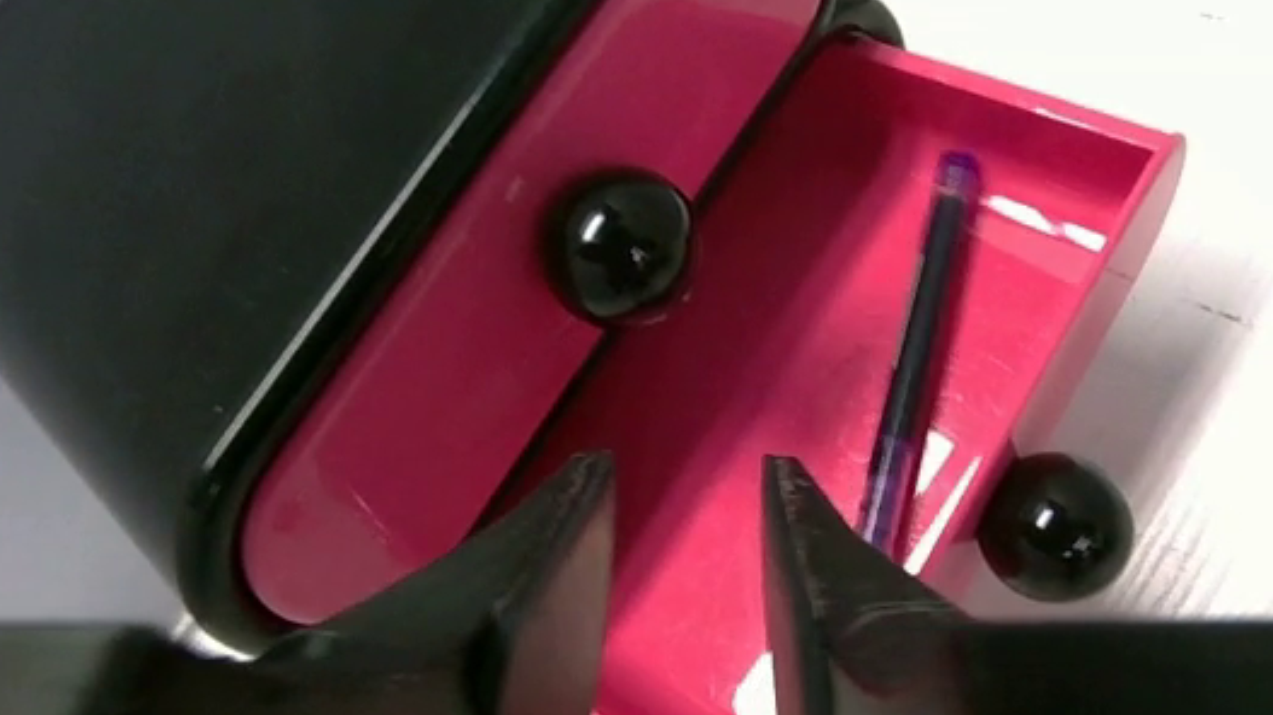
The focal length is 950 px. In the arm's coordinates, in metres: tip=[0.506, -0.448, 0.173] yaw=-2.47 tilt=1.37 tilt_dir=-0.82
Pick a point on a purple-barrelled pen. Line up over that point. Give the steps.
Purple-barrelled pen: at (933, 305)
Where the gripper would land: (902, 649)
Offset right in the picture ≈ 0.030 m
Offset up in the picture ≈ 0.065 m
Picture right, in the arm's axes = (cos(yaw), sin(yaw)) = (cos(-2.47), sin(-2.47)) = (-0.783, -0.622)
Picture up, in the arm's axes = (-sin(yaw), cos(yaw)) = (0.622, -0.783)
Move = offset right · picture right + offset up · picture up = 0.030 · (-0.783, -0.622) + 0.065 · (0.622, -0.783) = (0.017, -0.070) m
Goal = tip + move = (0.506, -0.448) + (0.017, -0.070) = (0.523, -0.518) m
Length of the move = √(0.017² + (-0.070)²) = 0.072 m
Lined up before moving (within 0.02 m)? 0.072 ≥ 0.02, so no
